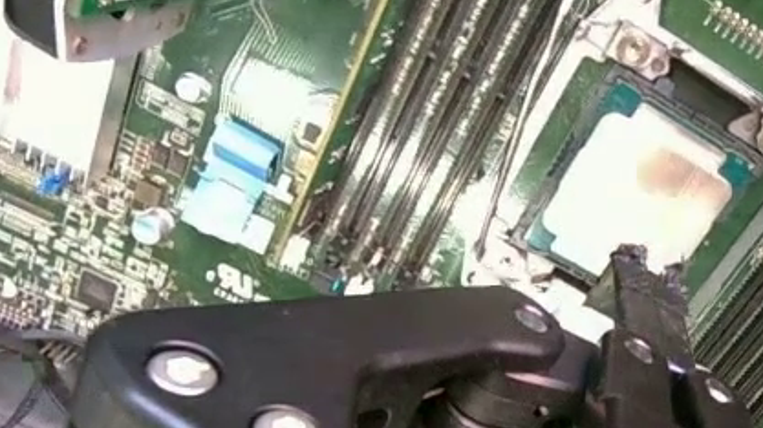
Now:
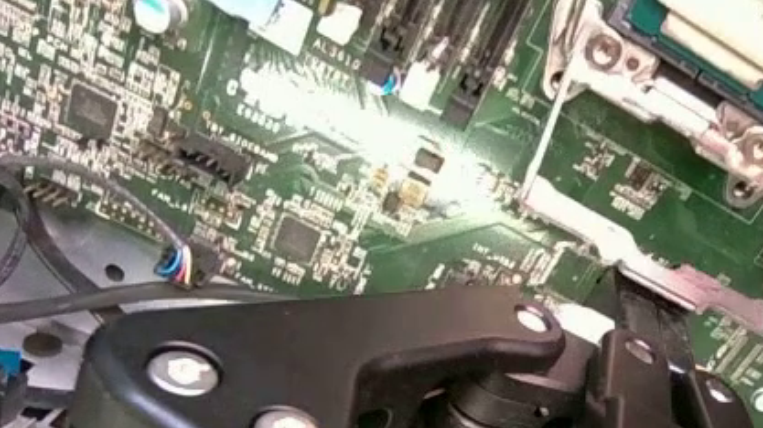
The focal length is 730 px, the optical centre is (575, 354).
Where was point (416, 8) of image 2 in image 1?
[356, 228]
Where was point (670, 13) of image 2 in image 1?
[557, 239]
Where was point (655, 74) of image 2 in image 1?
[550, 277]
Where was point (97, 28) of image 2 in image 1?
[102, 232]
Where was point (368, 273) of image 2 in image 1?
hidden
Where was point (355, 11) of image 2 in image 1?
[305, 242]
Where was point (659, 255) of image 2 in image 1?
hidden
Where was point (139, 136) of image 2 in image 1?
[135, 308]
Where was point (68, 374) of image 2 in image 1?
out of view
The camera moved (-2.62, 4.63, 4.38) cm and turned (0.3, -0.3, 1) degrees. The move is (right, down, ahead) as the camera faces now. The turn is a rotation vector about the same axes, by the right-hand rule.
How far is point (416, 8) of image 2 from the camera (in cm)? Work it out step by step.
Same point in image 1: (356, 228)
Lens distortion: small
Corrected for the turn = (356, 228) rotated by (-0.3, 0.3, -1) degrees = (358, 236)
Parallax in y = 236 - 8 = 228 px
Pixels from centre = 236 - 354 = -118 px
Depth = (focal length * move down - pixels from centre * move ahead) / parallax = (730 * 4.63 - (-118) * 4.38) / 228 = (3379.9 - (-516.84)) / 228 = 3896.74 / 228 = 17.1 cm
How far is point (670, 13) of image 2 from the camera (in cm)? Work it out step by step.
Same point in image 1: (557, 239)
Lens distortion: small
Corrected for the turn = (557, 239) rotated by (-0.3, 0.3, -1) degrees = (559, 243)
Parallax in y = 243 - 13 = 230 px
Pixels from centre = 243 - 354 = -111 px
Depth = (focal length * move down - pixels from centre * move ahead) / parallax = (730 * 4.63 - (-111) * 4.38) / 230 = (3379.9 - (-486.18)) / 230 = 3866.08 / 230 = 16.8 cm
